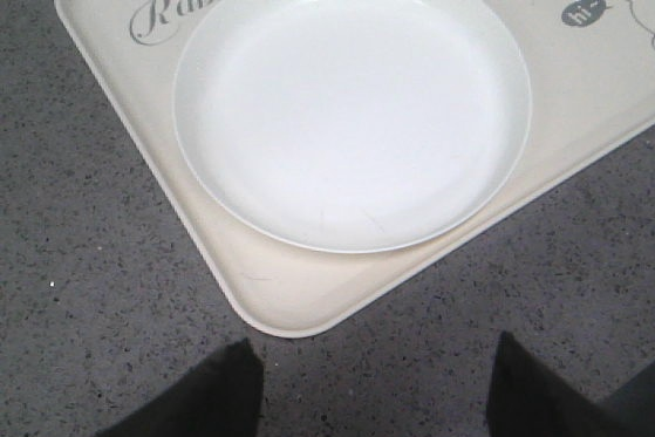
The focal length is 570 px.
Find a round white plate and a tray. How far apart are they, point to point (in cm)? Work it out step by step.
Round white plate: pixel (349, 125), depth ≈ 31.2 cm
Tray: pixel (613, 65), depth ≈ 33.2 cm
Difference across the image ≈ 15.5 cm
Depth difference = 33.2 - 31.2 = 2.0 cm
Total distance = √(difference across the image² + depth difference²) = √(15.5² + 2.0²) = 15.6 cm
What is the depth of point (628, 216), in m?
0.30
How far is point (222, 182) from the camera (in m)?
0.29
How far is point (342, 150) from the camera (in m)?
0.31
